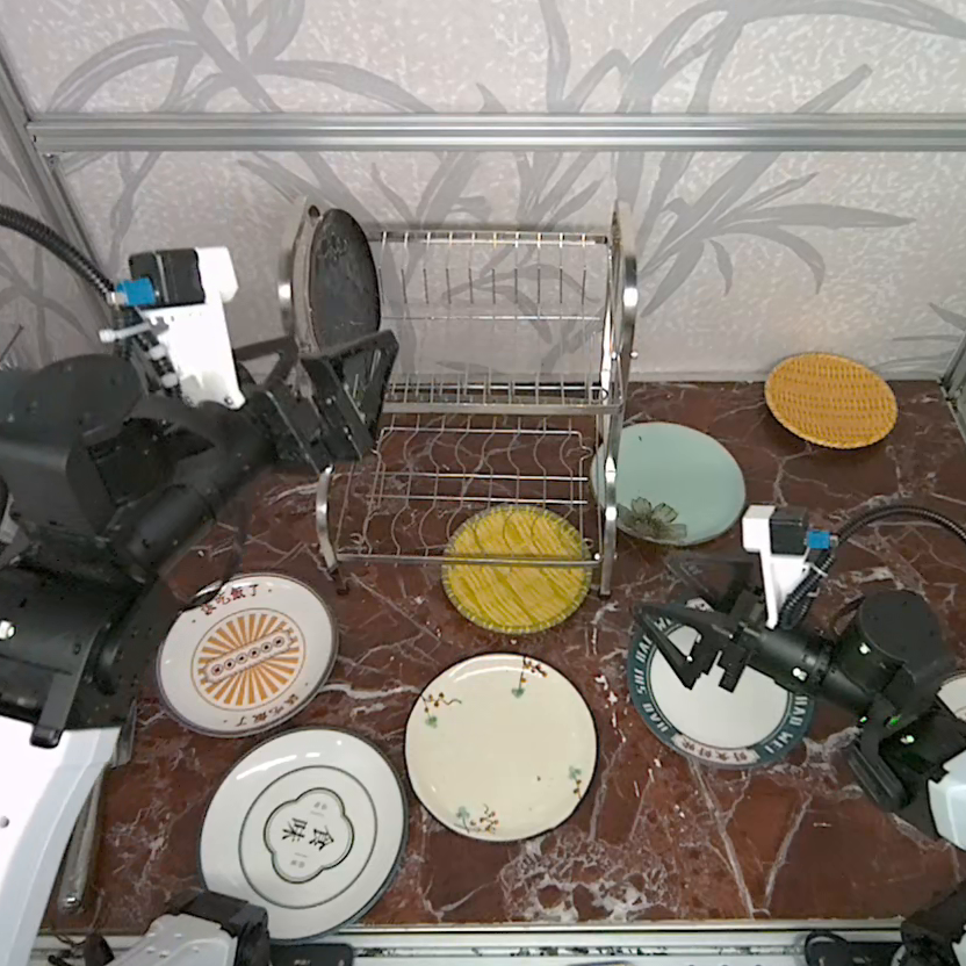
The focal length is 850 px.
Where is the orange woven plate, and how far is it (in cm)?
(836, 404), 121.5 cm
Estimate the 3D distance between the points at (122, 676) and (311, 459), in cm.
15.4
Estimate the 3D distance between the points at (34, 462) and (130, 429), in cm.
4.3
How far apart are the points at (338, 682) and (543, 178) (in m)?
0.642
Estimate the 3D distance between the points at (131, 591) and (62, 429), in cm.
8.8
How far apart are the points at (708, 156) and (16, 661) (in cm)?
90.7
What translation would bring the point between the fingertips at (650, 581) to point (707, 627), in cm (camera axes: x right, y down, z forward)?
3.0, 2.3, -8.7
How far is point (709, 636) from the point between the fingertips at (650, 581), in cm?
9.8
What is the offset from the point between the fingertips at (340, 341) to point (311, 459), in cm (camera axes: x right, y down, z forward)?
-0.1, 7.9, -7.8
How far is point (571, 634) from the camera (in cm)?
99.1
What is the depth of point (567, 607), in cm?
98.8
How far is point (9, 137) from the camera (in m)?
0.948
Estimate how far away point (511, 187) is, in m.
1.054
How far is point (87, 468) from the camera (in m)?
0.390
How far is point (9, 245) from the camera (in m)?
0.974
